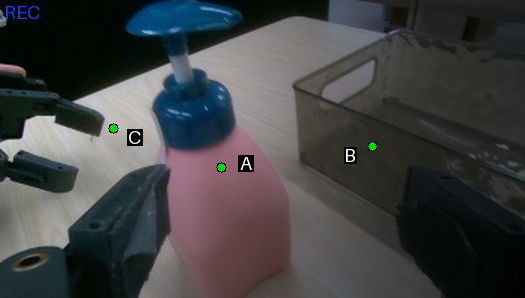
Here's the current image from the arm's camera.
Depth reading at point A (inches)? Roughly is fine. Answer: 6
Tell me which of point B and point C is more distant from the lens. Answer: point C
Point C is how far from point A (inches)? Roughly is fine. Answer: 11
